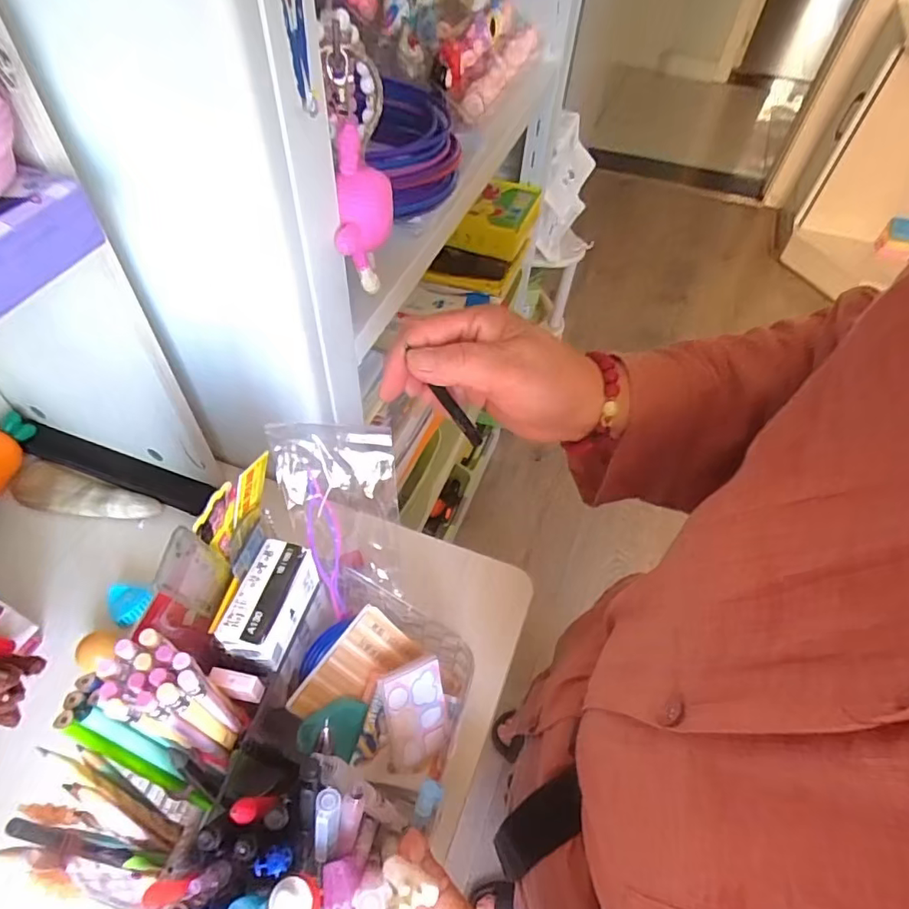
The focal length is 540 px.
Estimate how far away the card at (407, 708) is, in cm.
33.6
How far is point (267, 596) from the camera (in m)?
0.272
